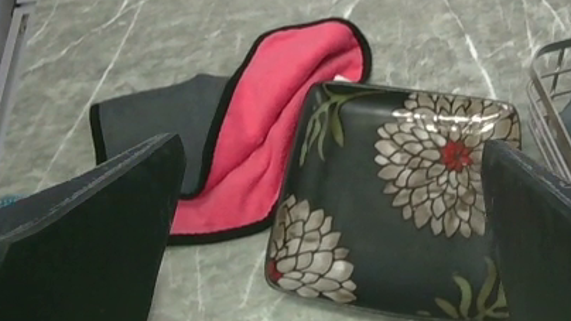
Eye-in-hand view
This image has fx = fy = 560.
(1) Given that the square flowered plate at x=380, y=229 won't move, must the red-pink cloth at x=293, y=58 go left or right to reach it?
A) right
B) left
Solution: A)
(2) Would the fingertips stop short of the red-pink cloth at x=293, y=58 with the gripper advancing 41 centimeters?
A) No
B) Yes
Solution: A)
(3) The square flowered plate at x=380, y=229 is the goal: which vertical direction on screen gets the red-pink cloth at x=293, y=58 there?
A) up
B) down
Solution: B)
